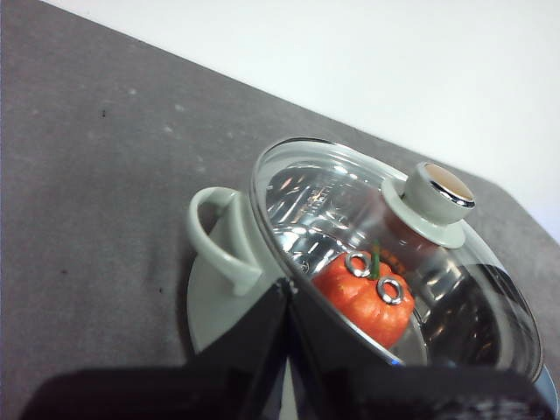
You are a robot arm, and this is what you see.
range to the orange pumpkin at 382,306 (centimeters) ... 28.8
